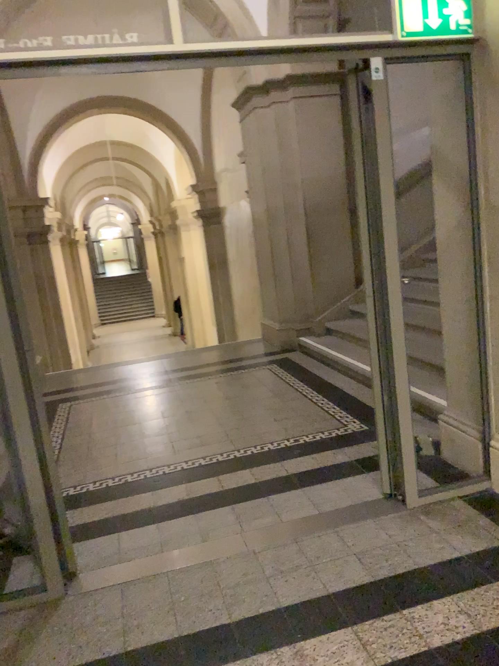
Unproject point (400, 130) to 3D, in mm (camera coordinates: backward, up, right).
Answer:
(-3082, 1090, 847)

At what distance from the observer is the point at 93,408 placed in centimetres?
497

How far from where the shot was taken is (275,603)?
2.13 meters

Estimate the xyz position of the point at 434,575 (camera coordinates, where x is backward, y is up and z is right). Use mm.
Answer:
(-2193, -988, 737)

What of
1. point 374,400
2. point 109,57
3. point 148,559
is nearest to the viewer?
point 109,57

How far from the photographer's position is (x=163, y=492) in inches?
127

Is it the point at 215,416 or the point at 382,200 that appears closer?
the point at 382,200

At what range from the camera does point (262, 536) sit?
8.67ft

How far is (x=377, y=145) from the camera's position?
2480 millimetres

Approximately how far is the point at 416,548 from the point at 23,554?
1.74m

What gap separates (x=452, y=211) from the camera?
2.80m

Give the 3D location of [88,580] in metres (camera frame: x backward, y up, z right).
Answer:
(-2.47, -1.13, -0.71)

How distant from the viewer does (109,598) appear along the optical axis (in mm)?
2318

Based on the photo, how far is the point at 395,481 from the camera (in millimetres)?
2832

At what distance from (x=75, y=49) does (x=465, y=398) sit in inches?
98.2

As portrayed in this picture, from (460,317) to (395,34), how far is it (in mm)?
1417

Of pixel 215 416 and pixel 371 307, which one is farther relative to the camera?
pixel 215 416

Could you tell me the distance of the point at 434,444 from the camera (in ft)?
10.7

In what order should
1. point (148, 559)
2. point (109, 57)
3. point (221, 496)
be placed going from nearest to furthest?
1. point (109, 57)
2. point (148, 559)
3. point (221, 496)

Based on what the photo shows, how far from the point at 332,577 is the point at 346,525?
1.37 feet

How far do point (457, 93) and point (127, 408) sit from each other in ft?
11.7

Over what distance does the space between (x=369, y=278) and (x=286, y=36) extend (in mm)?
1140

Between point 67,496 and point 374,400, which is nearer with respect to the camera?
point 374,400
